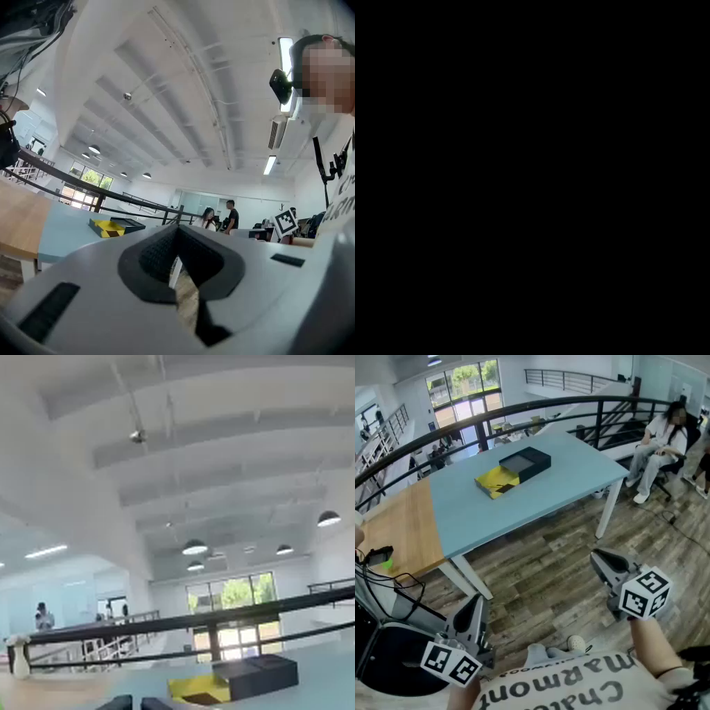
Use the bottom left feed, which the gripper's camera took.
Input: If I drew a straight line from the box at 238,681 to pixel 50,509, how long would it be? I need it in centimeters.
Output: approx. 250.2 cm
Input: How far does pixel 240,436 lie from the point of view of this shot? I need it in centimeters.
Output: approx. 401.5 cm
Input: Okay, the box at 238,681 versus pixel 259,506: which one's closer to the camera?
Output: the box at 238,681
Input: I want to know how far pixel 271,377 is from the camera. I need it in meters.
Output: approx. 3.023 m
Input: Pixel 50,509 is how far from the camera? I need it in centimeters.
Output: approx. 241.2 cm
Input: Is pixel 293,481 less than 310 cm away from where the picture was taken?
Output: no
